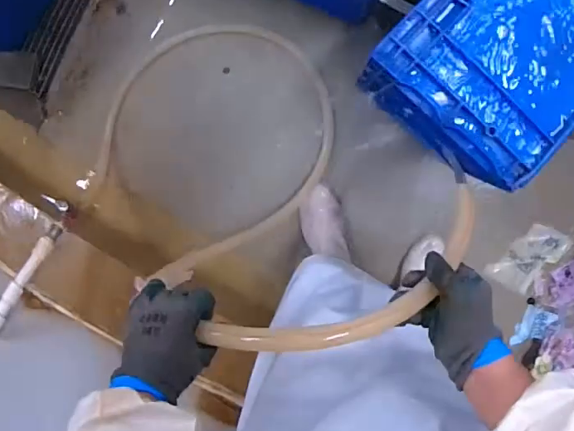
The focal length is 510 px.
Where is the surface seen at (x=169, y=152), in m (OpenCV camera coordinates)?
(-0.280, -0.143, 1.172)

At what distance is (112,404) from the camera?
403 mm

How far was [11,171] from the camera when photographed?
3.918 ft

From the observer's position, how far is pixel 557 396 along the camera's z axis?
34.0 cm

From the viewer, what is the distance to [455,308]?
455 millimetres

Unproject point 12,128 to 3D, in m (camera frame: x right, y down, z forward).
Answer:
(-0.772, -0.225, 1.250)

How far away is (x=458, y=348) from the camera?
438mm

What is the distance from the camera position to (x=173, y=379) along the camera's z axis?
43.8 centimetres

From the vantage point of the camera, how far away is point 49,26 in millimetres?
1223

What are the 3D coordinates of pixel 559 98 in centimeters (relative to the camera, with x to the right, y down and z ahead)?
(35.7, -15.7, 59.2)

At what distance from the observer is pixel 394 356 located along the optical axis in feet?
1.98

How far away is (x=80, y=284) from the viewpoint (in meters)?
1.10
